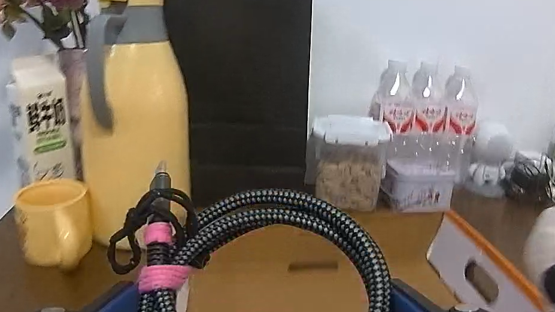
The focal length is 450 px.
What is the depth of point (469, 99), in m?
0.725
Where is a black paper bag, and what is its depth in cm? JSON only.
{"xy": [239, 42], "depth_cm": 61.0}
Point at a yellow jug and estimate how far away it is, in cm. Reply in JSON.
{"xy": [133, 93], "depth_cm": 48.3}
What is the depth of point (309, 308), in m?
0.439
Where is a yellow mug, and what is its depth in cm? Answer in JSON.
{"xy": [53, 212], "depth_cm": 46.2}
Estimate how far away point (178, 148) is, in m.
0.545
